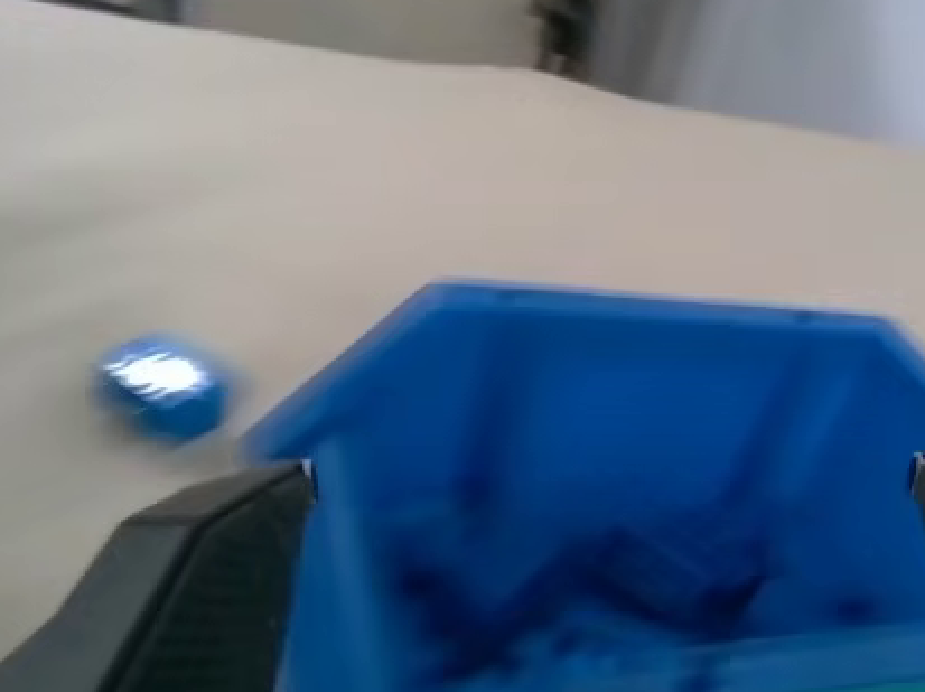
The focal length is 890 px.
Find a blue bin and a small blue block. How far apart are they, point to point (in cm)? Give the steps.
Blue bin: at (603, 509), depth ~ 26.1 cm
Small blue block: at (162, 381), depth ~ 25.8 cm
Difference in the image plane ~ 13.4 cm
Depth difference = 26.1 - 25.8 = 0.3 cm
Distance = sqrt(difference in the image plane**2 + depth difference**2) = sqrt(13.4**2 + 0.3**2) = 13.4 cm
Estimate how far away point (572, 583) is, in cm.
23.8
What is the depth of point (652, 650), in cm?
22.6
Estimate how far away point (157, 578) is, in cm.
6.6
